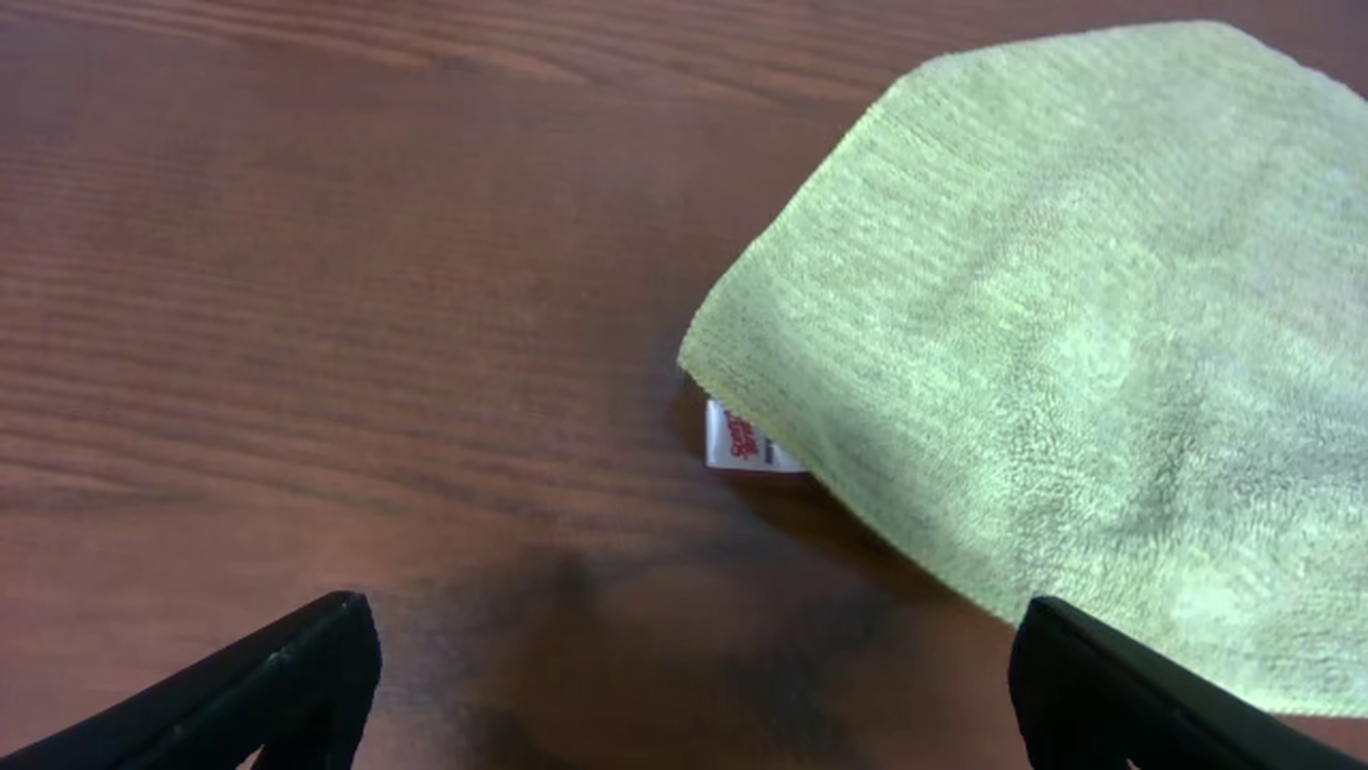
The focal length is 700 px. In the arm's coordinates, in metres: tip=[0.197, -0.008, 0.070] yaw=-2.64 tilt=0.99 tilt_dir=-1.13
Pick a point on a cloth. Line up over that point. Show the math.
Cloth: pixel (1033, 328)
Spot straight below the gripper: (650, 700)
Gap right in the image ≈ 0.115 m
Gap up in the image ≈ 0.107 m
Image right, in the arm's axes = (cos(yaw), sin(yaw)) = (cos(-2.64), sin(-2.64)) = (-0.877, -0.481)
Image up, in the arm's axes = (-sin(yaw), cos(yaw)) = (0.481, -0.877)
Move = gap right * image right + gap up * image up = 0.115 * (-0.877, -0.481) + 0.107 * (0.481, -0.877) = (-0.049, -0.149) m
Goal = tip + move = (0.197, -0.008) + (-0.049, -0.149) = (0.148, -0.157) m
Distance to move = sqrt((-0.049)^2 + (-0.149)^2) = 0.157 m
Lined up already (within 0.02 m)? 0.157 >= 0.02, so no
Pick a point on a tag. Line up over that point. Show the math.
Tag: pixel (742, 450)
Spot straight below the gripper: (650, 700)
Gap right in the image ≈ 0.024 m
Gap up in the image ≈ 0.068 m
Image right, in the arm's axes = (cos(yaw), sin(yaw)) = (cos(-2.64), sin(-2.64)) = (-0.877, -0.481)
Image up, in the arm's axes = (-sin(yaw), cos(yaw)) = (0.481, -0.877)
Move = gap right * image right + gap up * image up = 0.024 * (-0.877, -0.481) + 0.068 * (0.481, -0.877) = (0.012, -0.071) m
Goal = tip + move = (0.197, -0.008) + (0.012, -0.071) = (0.209, -0.079) m
Distance to move = sqrt(0.012^2 + (-0.071)^2) = 0.072 m
Lined up already (within 0.02 m)? 0.072 >= 0.02, so no
